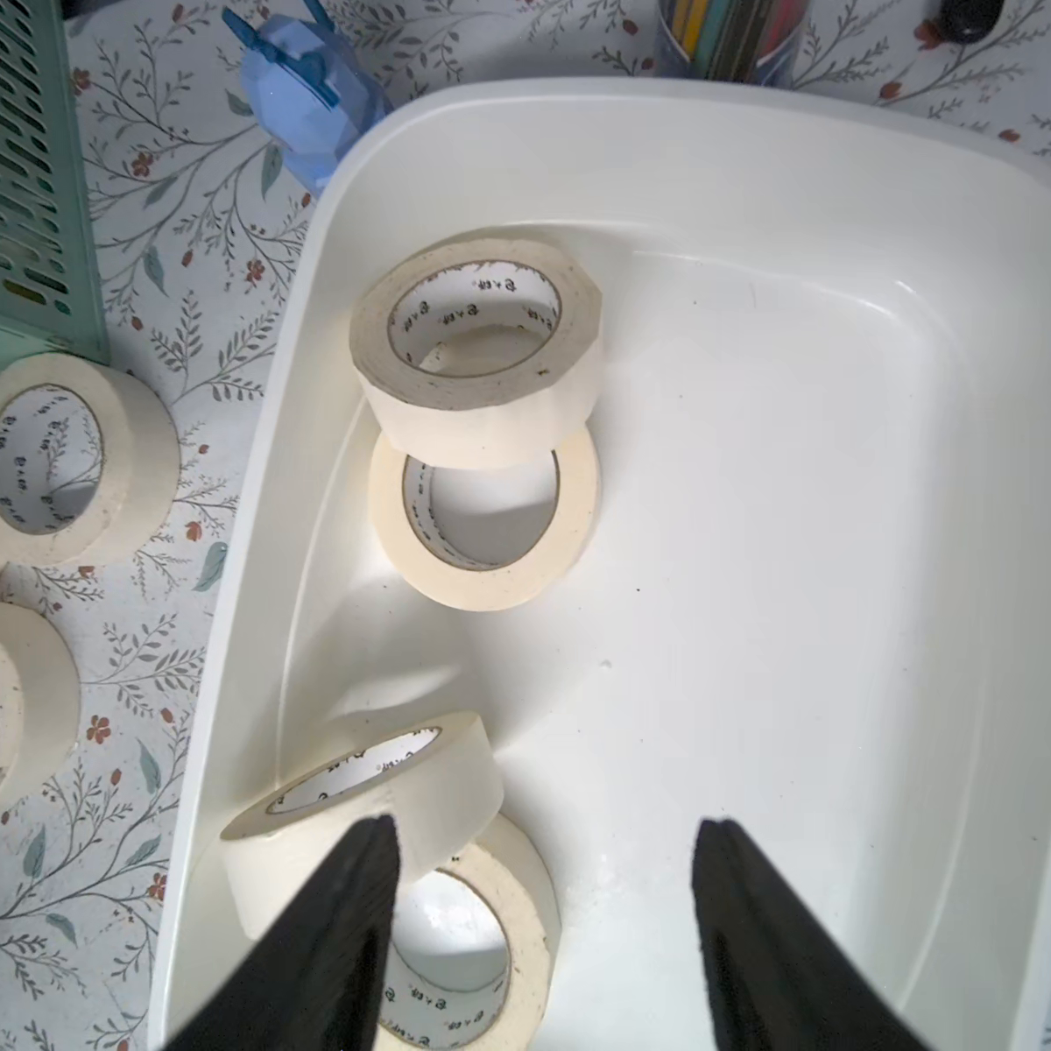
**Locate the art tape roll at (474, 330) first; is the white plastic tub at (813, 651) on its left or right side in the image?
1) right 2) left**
1

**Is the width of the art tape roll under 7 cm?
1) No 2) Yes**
1

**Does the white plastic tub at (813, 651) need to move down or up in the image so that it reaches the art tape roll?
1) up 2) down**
1

